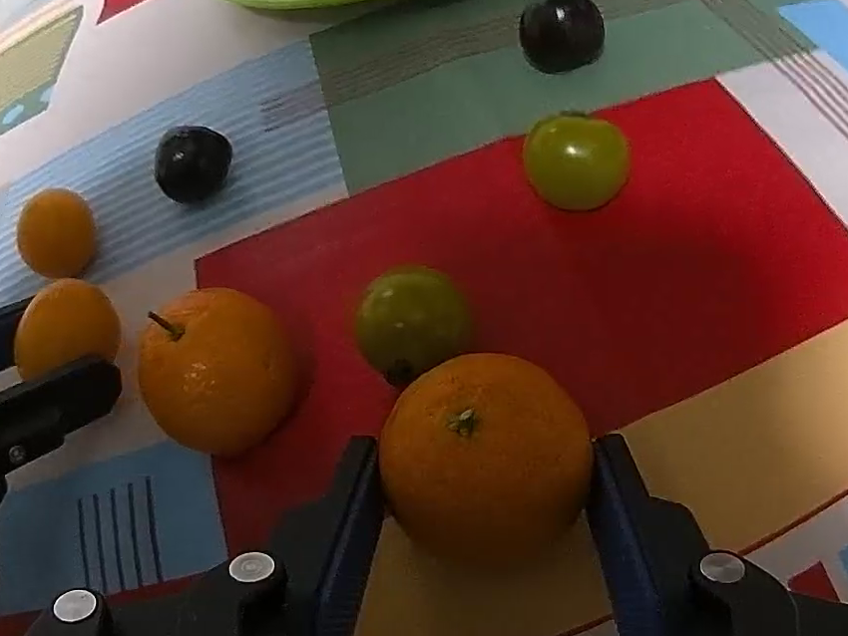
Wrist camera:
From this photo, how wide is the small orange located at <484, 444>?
3.8 centimeters

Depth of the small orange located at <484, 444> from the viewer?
10.0 centimeters

